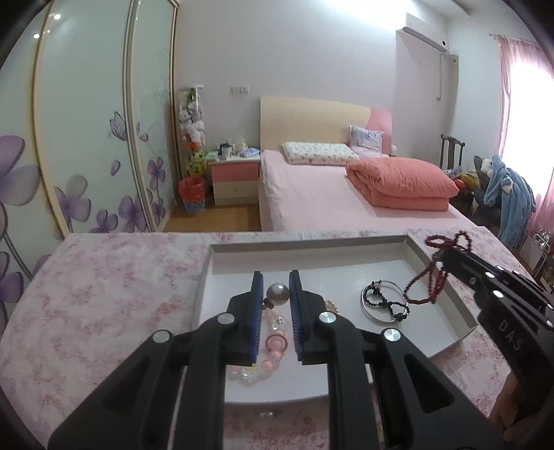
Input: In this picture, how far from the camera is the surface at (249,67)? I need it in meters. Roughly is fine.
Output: 1.6
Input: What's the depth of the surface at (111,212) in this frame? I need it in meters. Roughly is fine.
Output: 1.0
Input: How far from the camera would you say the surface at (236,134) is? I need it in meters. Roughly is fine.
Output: 2.0
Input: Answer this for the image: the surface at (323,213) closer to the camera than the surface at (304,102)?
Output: Yes
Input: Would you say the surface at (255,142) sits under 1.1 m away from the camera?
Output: No
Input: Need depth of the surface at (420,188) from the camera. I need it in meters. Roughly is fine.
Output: 1.0
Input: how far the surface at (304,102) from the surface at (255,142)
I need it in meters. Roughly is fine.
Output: 0.6
